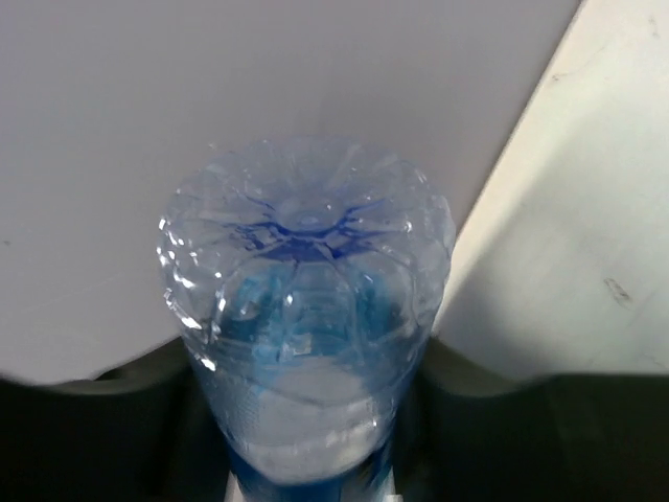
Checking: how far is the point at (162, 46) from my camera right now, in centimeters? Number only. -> 11.6
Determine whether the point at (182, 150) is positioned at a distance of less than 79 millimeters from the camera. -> No.
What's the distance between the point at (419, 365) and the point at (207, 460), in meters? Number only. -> 0.050
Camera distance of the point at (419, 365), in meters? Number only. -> 0.084
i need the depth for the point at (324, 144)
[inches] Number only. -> 5.3
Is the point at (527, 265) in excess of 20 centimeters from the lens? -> No.
